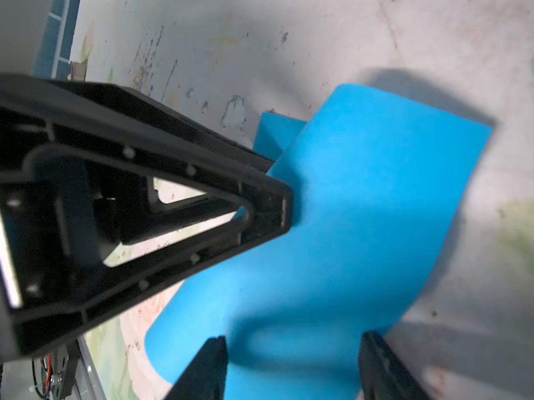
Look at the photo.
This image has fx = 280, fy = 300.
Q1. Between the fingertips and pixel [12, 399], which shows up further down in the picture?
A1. In the picture, pixel [12, 399] appears further down.

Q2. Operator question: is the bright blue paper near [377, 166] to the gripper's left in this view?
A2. No

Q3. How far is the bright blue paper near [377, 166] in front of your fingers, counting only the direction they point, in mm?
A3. Estimated 23 millimeters.

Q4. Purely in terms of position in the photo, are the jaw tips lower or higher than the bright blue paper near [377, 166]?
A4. In the photo, the jaw tips appear lower than the bright blue paper near [377, 166].

